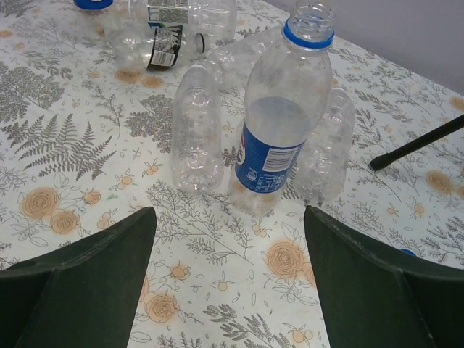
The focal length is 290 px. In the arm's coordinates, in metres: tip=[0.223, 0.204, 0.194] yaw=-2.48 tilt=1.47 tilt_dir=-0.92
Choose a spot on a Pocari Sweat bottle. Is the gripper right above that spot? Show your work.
Pocari Sweat bottle: pixel (288, 86)
Going straight down, the gripper lands at: (215, 291)
Error right in the image ≈ 0.037 m
Error up in the image ≈ 0.085 m
Image right, in the arm's axes = (cos(yaw), sin(yaw)) = (cos(-2.48), sin(-2.48)) = (-0.789, -0.614)
Image up, in the arm's axes = (-sin(yaw), cos(yaw)) = (0.614, -0.789)
Move = error right × image right + error up × image up = 0.037 × (-0.789, -0.614) + 0.085 × (0.614, -0.789) = (0.023, -0.090) m
Goal = tip + move = (0.223, 0.204) + (0.023, -0.090) = (0.246, 0.114) m
Distance to move = √(0.023² + (-0.090)²) = 0.093 m
Lined up (within 0.02 m)? 0.093 ≥ 0.02, so no
